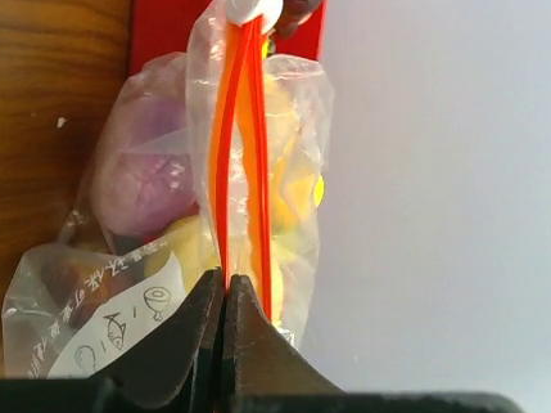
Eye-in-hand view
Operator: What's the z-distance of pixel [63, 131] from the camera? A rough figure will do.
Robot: ~0.30 meters.
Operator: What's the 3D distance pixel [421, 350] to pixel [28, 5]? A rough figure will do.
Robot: ~0.62 meters.
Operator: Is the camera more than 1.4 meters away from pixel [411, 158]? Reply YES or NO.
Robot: NO.
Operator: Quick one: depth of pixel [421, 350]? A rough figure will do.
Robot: ~0.69 meters.
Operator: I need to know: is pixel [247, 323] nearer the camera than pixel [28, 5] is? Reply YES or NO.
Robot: YES.
